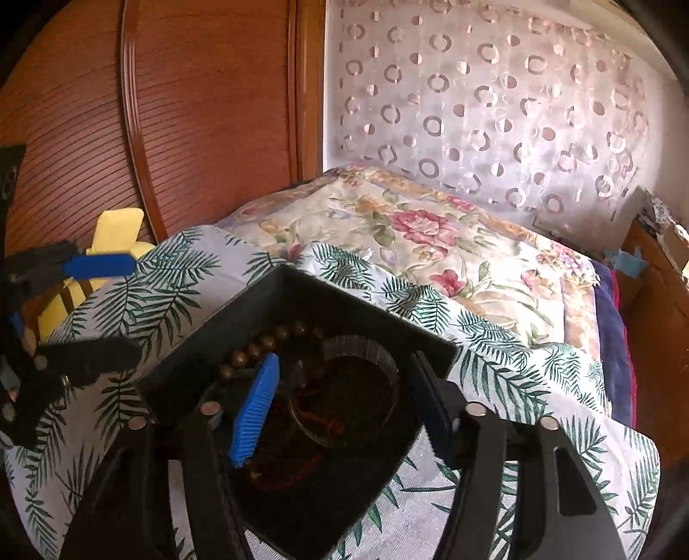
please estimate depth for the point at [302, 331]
Seen from the camera, the point at [302, 331] lies at a depth of 19.0cm.
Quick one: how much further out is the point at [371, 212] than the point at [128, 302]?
In this image, the point at [371, 212] is behind the point at [128, 302] by roughly 73.5cm.
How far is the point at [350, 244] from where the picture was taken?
From the lens, the point at [350, 244] is about 79.0cm away.
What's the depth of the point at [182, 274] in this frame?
In camera coordinates, the point at [182, 274] has a depth of 26.1cm.
